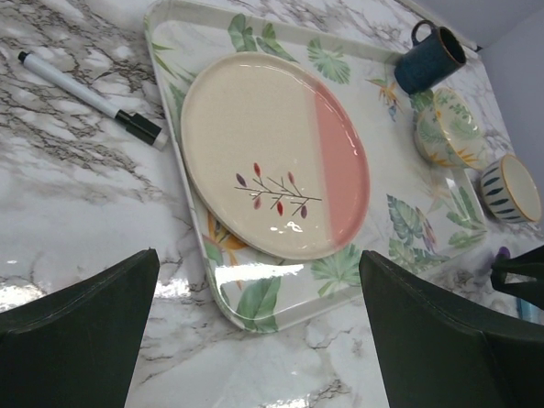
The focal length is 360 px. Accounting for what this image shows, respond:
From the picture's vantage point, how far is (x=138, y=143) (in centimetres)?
28.2

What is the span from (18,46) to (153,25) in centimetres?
10.9

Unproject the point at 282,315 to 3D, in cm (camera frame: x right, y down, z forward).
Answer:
(0.8, 9.2, 29.2)

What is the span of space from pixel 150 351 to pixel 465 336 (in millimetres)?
219

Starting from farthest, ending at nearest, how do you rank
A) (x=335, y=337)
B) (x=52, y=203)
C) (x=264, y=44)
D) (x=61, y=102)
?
(x=264, y=44) > (x=335, y=337) > (x=61, y=102) > (x=52, y=203)

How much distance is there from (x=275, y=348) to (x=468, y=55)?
767mm

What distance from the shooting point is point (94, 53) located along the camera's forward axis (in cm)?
28.7

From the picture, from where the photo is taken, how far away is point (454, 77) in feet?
2.244

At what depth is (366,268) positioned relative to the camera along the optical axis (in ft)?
0.464

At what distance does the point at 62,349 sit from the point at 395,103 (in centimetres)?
51.3

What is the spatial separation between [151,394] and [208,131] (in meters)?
0.202

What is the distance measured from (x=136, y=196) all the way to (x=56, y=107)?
83 mm

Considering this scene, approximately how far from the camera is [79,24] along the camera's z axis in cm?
28.8

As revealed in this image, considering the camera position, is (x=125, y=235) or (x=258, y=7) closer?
(x=125, y=235)

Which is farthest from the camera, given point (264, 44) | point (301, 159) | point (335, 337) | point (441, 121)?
point (441, 121)

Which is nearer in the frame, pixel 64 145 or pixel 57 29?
pixel 64 145

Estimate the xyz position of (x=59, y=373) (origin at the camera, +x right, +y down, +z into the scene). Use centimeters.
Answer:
(-4.9, 3.9, 8.2)

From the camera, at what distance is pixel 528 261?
424 millimetres

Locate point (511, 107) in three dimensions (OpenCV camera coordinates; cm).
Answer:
(52.6, -21.1, 78.4)

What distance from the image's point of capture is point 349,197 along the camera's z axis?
373 millimetres

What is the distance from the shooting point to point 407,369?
97mm

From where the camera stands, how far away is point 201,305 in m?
0.265

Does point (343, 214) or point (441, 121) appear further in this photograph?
point (441, 121)
